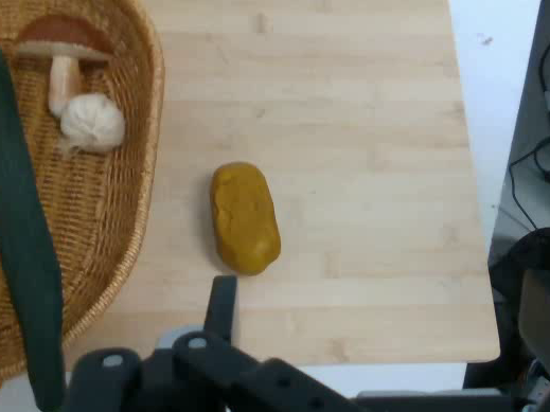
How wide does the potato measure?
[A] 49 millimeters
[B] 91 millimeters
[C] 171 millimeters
[A]

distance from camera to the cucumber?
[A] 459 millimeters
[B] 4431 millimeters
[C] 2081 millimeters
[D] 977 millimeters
[A]

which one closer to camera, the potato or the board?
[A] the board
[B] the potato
[B]

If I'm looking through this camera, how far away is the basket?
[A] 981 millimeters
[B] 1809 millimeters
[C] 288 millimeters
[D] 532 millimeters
[D]

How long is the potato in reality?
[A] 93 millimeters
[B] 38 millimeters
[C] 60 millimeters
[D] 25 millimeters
[A]

